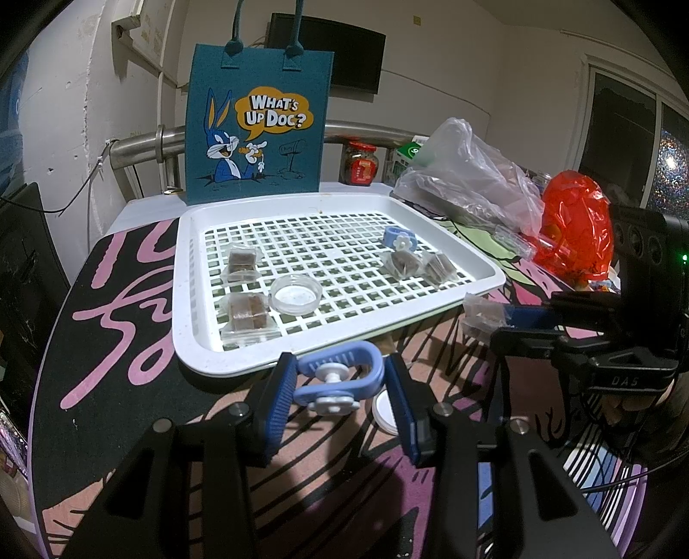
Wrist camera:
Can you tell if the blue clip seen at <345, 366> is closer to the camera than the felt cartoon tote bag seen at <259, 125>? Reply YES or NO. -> YES
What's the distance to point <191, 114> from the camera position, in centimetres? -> About 30.8 cm.
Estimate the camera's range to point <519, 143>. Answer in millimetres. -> Point <519, 143> sits about 1749 mm away.
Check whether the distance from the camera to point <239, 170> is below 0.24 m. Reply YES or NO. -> NO
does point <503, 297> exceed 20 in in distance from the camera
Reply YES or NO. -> NO
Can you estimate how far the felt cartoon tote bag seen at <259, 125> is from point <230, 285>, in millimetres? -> approx 339 mm
